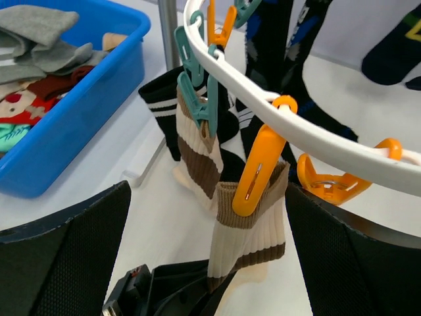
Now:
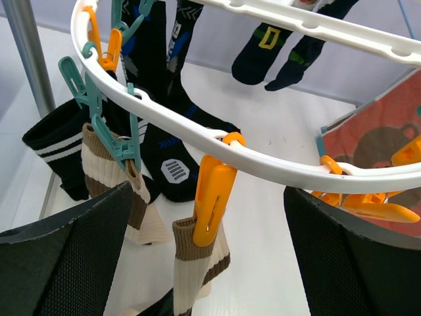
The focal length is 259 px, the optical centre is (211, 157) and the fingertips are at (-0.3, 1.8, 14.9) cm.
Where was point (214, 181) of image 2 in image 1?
[258, 146]
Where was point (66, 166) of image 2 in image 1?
[169, 125]
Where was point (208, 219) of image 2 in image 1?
[248, 187]
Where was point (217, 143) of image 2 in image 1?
[266, 106]
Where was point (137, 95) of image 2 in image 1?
[215, 56]
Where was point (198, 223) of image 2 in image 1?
[238, 188]
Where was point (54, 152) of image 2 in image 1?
[161, 109]
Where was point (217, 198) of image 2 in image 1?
[259, 165]
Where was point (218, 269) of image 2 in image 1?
[269, 255]
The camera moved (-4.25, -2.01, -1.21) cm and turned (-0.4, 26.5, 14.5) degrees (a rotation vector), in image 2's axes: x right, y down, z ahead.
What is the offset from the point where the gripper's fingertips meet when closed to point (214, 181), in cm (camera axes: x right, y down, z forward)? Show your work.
In image 1: (258, 146)
Lens distortion: small
Without the rotation = (258, 146) rotated by (0.4, -26.5, -14.5) degrees = (132, 148)
Parallax in x = 132 − 214 = -82 px
Pixels from centre = 132 − 211 = -79 px
Depth = (focal length × move right − pixels from centre × move ahead) / parallax = (259 × (-4.25) − (-79) × (-1.21)) / (-82) = (-1100.75 − 95.59) / (-82) = -1196.34 / (-82) = 14.6 cm
Right of the camera = (x − centre x) × depth / focal length = (214 − 211) × 14.6 / 259 = 0.2 cm
Down from the camera = (y − centre y) × depth / focal length = (181 − 157) × 14.6 / 259 = 1.4 cm
From the fingertips = (right, down, depth) − fingertips = (0.2, 1.4, 14.6) − (-0.3, 1.8, 14.9) = (0.5, -0.4, -0.3) cm
Would closing now pinch that exact spot? yes
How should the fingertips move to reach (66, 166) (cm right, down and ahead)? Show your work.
In image 1: (169, 125)
Lens distortion: small
Without the rotation = (169, 125) rotated by (0.4, -26.5, -14.5) degrees = (17, 148)
Parallax in x = 17 − 66 = -49 px
Pixels from centre = 17 − 211 = -194 px
Depth = (focal length × move right − pixels from centre × move ahead) / parallax = (259 × (-4.25) − (-194) × (-1.21)) / (-49) = (-1100.75 − 234.74) / (-49) = -1335.49 / (-49) = 27.3 cm
Right of the camera ≈ -15.5 cm
Down from the camera ≈ 0.9 cm
From the fingertips = (right, down, depth) − fingertips = (-15.5, 0.9, 27.3) − (-0.3, 1.8, 14.9) = (-15.2, -0.9, 12.4) cm
Would closing now pinch that exact spot? no
